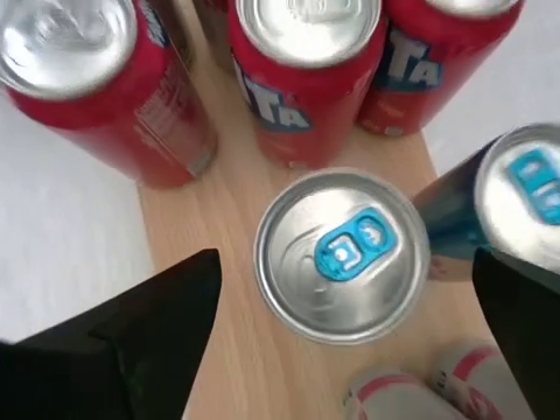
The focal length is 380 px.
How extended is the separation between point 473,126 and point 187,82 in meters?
0.232

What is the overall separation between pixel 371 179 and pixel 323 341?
5.0 cm

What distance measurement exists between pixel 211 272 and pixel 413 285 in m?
0.057

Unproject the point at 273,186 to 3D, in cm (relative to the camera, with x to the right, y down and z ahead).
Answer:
(-0.4, -1.6, 24.9)

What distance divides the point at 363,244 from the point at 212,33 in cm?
17.3

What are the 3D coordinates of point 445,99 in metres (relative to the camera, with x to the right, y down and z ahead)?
(0.091, -0.061, 0.202)

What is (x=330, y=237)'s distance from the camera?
0.360 feet

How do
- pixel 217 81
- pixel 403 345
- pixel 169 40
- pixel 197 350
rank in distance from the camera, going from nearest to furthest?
pixel 197 350, pixel 169 40, pixel 403 345, pixel 217 81

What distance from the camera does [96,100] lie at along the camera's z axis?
0.140 meters

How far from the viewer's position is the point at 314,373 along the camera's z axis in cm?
22.7

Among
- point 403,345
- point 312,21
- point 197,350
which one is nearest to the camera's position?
point 197,350

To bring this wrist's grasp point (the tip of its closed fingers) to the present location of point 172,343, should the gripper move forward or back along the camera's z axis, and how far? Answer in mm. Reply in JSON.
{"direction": "back", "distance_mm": 31}

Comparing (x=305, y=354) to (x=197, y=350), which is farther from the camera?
(x=305, y=354)

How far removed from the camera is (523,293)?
0.084 metres

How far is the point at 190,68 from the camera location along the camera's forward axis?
26.6cm

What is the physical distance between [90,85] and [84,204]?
183 mm

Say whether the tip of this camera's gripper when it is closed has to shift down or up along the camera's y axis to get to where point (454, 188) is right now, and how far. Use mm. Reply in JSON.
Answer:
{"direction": "up", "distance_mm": 26}

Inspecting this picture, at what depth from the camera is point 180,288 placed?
0.081m

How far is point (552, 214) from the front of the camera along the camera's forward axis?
0.105 metres

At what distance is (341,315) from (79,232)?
0.815 feet

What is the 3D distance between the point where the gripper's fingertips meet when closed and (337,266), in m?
0.004

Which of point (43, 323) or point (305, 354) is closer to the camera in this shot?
point (305, 354)

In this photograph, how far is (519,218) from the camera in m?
0.108

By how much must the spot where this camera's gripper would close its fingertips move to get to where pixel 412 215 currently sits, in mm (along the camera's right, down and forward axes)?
(20, -17, 2)

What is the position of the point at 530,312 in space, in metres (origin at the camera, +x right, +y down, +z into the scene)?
(0.058, 0.024, 0.082)

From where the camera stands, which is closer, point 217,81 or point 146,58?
point 146,58

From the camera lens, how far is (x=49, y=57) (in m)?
0.138
